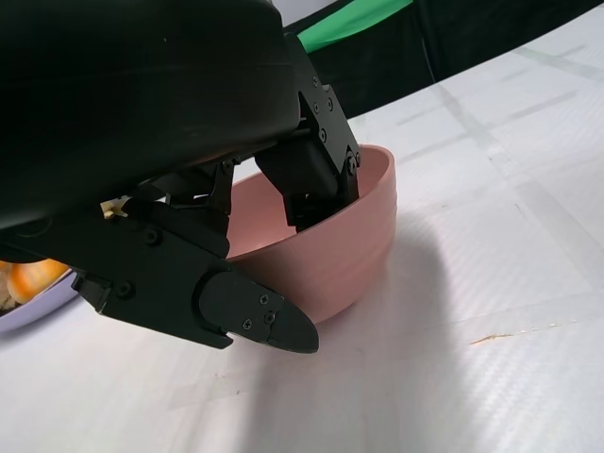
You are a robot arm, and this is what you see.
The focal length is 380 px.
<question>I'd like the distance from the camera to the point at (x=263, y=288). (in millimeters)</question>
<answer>114 millimeters</answer>
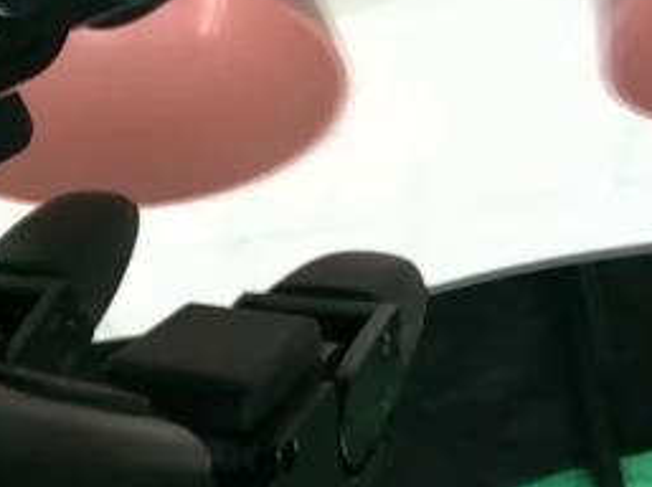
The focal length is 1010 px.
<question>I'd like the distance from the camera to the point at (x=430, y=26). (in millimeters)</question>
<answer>346 millimeters</answer>
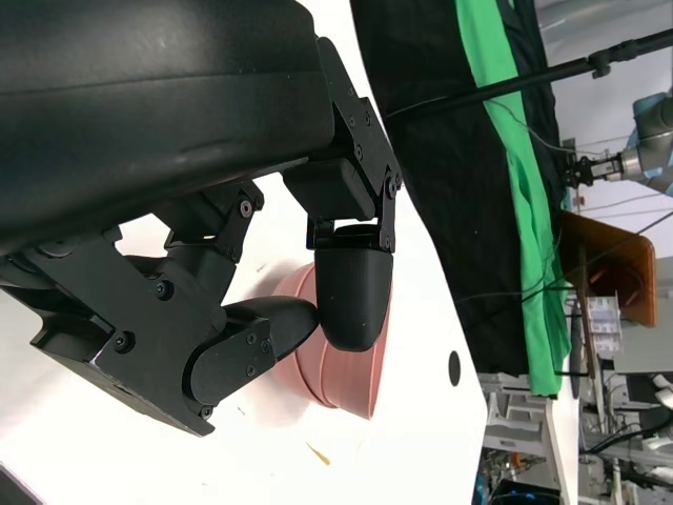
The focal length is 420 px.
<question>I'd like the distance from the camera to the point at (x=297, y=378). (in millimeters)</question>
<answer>277 millimeters</answer>
